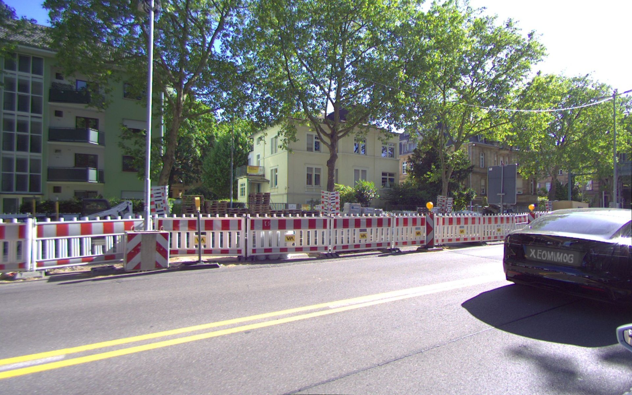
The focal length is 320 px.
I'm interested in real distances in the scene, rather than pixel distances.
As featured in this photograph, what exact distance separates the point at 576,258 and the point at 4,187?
32.0m

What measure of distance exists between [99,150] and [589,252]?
99.9ft

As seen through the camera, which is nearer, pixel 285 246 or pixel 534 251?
pixel 534 251

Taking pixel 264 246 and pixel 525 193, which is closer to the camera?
pixel 264 246

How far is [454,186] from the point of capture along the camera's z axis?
3808 cm

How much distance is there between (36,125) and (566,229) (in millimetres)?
32101

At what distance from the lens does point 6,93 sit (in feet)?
77.0

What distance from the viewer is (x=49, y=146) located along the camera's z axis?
24214 mm

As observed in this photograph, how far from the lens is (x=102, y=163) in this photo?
25806 millimetres

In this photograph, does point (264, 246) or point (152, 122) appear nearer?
point (264, 246)

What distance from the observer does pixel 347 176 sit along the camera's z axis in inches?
1392

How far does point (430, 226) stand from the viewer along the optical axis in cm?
1025

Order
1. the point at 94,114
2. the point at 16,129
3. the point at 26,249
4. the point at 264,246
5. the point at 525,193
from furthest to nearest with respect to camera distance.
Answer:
the point at 525,193 → the point at 94,114 → the point at 16,129 → the point at 26,249 → the point at 264,246

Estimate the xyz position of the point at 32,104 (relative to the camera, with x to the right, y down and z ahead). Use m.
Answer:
(-22.34, -7.19, 25.35)

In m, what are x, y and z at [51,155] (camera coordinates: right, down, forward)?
(-19.98, -3.20, 24.29)

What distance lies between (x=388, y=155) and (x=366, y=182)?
888 cm

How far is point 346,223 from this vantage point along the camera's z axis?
892 centimetres

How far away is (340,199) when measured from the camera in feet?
98.4

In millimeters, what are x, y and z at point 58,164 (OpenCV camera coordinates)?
(-19603, -2602, 24472)

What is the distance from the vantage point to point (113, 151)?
83.3 feet

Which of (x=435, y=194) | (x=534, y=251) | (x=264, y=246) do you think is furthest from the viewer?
(x=435, y=194)

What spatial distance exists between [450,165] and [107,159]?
29736 mm

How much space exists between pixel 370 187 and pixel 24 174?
105ft
